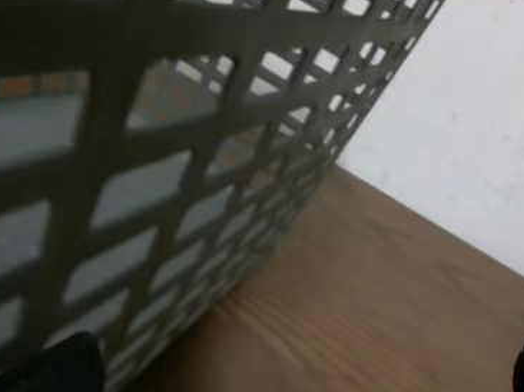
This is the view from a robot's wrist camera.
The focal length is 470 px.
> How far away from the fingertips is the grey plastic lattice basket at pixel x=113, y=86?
Distance from the fingertips to the grey plastic lattice basket at pixel x=113, y=86: 6.3 centimeters.
